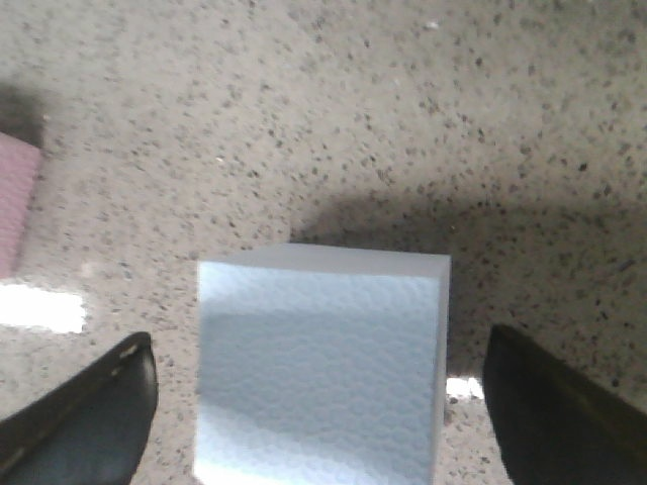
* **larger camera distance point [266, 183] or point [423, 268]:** Point [266, 183]
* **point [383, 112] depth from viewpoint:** 17.2 centimetres
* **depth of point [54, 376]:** 21.7 centimetres
